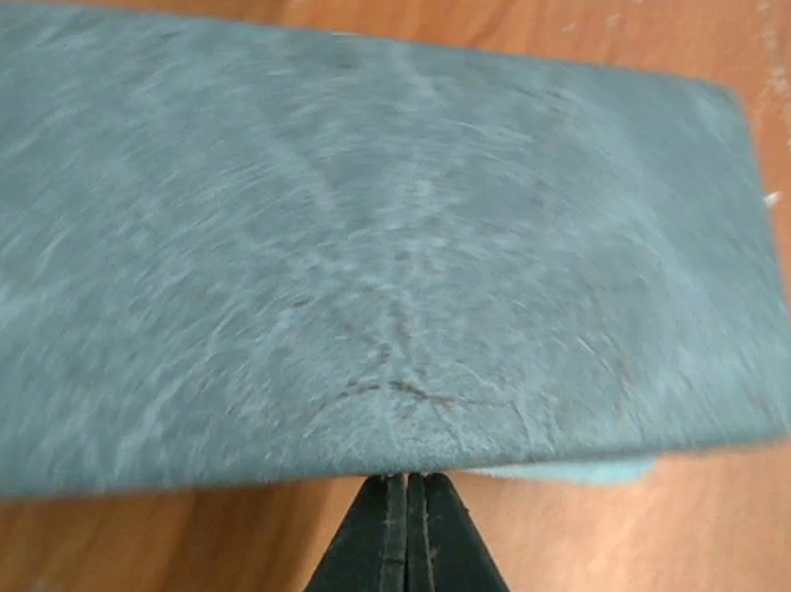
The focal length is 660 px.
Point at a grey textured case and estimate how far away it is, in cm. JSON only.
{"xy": [179, 251], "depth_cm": 8.4}
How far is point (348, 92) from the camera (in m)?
0.097
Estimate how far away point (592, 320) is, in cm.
9.6
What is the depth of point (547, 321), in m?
0.094
